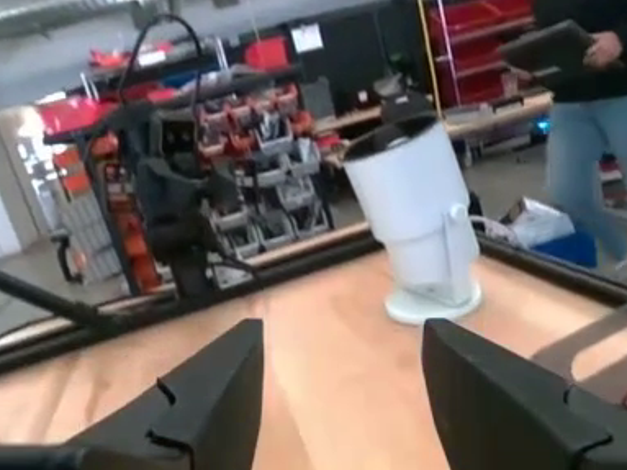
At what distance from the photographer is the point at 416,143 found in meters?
0.48

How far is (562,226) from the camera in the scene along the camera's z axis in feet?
8.04

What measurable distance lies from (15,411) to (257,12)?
476.0 cm

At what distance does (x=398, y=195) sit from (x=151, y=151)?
0.30 meters

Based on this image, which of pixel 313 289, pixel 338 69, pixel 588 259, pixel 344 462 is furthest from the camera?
pixel 338 69

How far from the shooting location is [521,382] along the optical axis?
7.6 centimetres

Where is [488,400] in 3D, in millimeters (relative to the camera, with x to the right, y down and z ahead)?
(26, 24, 78)

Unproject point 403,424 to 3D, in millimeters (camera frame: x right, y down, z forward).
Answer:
(67, 142, 394)

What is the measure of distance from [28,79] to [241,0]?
2.10m

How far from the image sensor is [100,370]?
630mm

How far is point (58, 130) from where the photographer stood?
2.54 m

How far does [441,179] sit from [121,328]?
48.4cm

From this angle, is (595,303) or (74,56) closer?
(595,303)

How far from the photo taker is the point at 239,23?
4788mm

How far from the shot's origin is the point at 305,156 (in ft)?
7.76

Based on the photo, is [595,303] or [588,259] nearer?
[595,303]

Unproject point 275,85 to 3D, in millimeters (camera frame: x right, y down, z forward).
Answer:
(-165, -639, 2282)

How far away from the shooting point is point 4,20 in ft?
15.39

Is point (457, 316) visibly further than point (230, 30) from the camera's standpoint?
No

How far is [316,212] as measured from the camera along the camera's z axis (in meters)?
2.45

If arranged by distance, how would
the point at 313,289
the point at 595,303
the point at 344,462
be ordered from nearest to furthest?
the point at 344,462, the point at 595,303, the point at 313,289

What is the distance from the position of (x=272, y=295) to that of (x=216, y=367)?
65.8 cm

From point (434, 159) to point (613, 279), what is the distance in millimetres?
195
